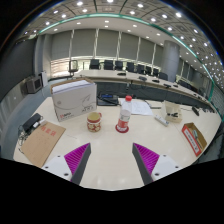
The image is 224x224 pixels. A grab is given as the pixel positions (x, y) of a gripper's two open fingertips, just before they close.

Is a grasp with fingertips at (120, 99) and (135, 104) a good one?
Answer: Yes

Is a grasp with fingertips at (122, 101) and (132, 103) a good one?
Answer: Yes

